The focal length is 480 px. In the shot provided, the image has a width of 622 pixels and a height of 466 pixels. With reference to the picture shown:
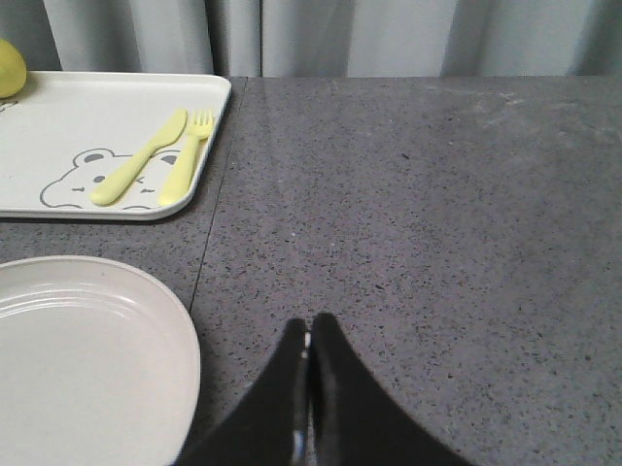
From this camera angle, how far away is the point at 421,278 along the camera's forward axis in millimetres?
330

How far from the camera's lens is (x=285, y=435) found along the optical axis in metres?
0.068

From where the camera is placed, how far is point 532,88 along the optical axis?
580 millimetres

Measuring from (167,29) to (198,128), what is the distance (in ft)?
0.594

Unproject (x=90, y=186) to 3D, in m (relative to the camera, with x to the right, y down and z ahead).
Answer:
(-0.183, -0.029, 0.407)

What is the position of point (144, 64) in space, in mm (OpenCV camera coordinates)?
(-211, -202, 620)

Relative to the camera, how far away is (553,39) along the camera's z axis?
597 mm

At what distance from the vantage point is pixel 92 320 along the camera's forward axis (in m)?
0.295

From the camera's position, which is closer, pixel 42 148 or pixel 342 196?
pixel 342 196

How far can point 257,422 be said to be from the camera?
7.1 cm

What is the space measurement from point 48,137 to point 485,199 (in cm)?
41.3

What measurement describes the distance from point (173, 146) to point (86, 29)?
0.804 ft

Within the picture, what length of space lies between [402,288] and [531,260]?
100 mm

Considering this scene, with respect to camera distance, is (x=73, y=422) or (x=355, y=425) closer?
(x=355, y=425)

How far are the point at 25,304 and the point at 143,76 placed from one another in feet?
1.142

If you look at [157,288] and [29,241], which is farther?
[29,241]

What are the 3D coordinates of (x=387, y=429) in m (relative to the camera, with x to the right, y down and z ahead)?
(0.011, 0.029, 0.068)

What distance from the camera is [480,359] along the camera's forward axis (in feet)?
0.915

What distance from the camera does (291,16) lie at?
1.860 ft

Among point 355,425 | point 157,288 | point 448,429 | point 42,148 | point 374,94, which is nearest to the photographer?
point 355,425

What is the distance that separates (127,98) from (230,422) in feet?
1.757

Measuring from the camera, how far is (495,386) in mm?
265

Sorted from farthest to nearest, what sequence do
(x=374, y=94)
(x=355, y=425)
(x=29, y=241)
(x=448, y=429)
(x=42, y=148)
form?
(x=374, y=94)
(x=42, y=148)
(x=29, y=241)
(x=448, y=429)
(x=355, y=425)
